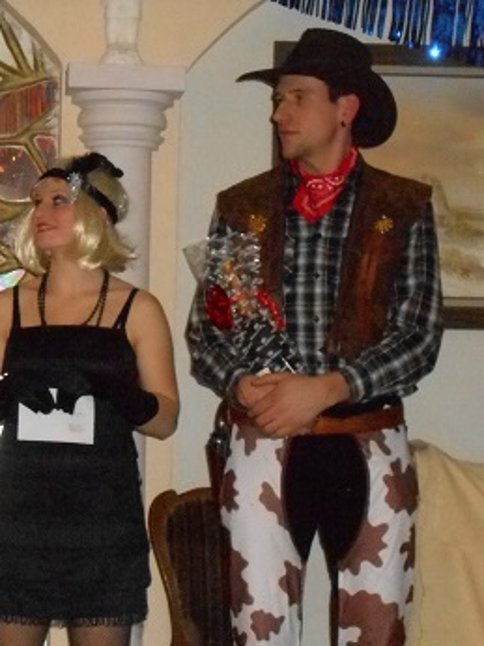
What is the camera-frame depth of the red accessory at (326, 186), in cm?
374.0
